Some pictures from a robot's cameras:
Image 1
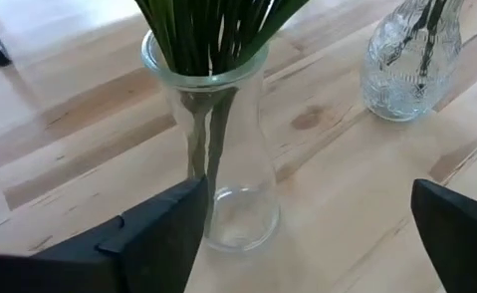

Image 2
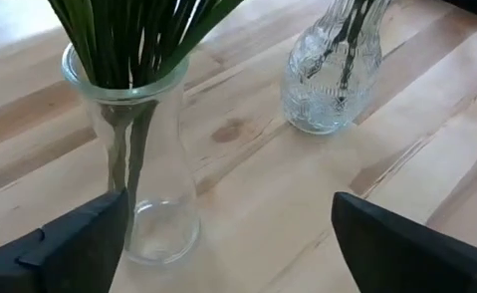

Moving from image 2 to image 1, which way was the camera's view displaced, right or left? left
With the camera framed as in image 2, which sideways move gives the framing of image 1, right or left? left
